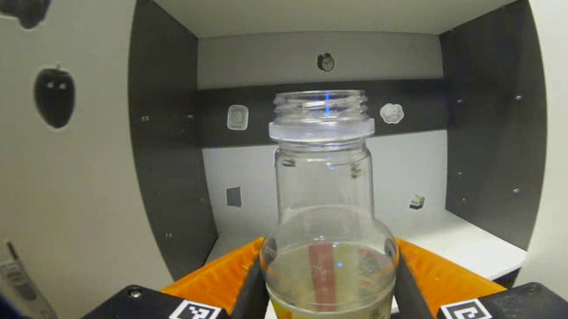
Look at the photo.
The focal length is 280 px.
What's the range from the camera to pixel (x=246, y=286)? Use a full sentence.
In camera coordinates, pixel (x=246, y=286) has a depth of 10.5 cm.
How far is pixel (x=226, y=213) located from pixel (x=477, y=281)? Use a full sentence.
The real-world distance between pixel (x=226, y=213) and pixel (x=477, y=281) is approximately 47.0 cm.
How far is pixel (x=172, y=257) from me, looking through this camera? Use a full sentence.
The distance from the camera to pixel (x=172, y=257) is 30.4 cm.
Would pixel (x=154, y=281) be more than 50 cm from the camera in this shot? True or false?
false
